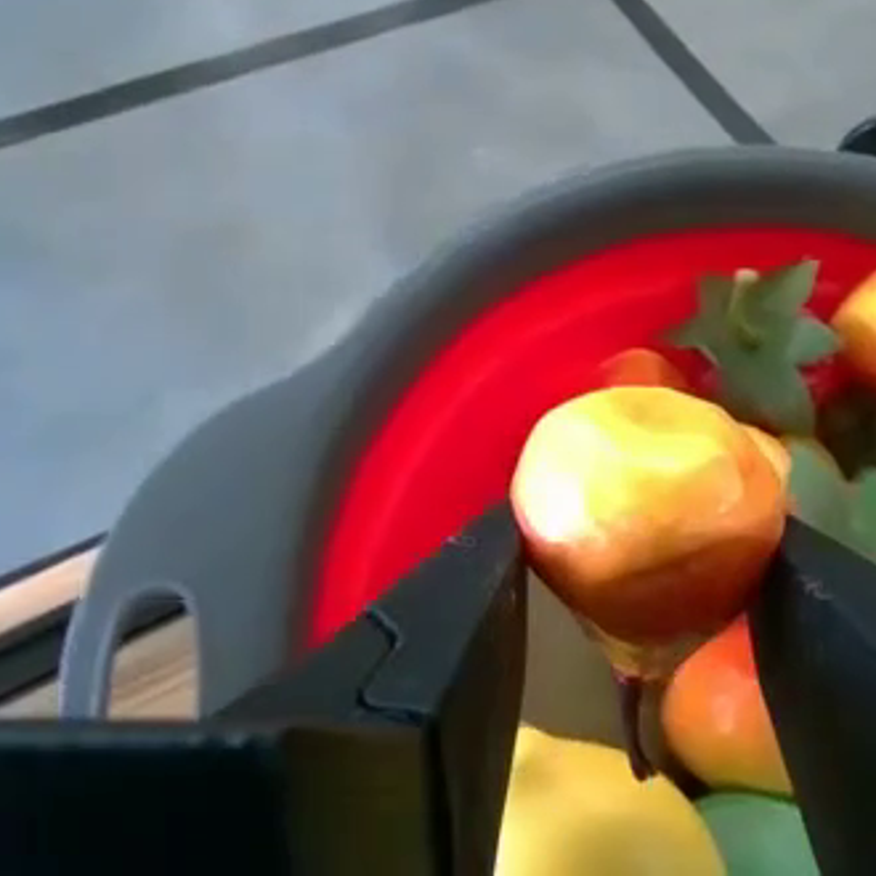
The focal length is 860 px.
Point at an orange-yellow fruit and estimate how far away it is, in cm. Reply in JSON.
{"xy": [643, 479], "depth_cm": 8.8}
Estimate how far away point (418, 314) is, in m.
0.158
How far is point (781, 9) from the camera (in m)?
2.002
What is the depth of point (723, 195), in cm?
18.1
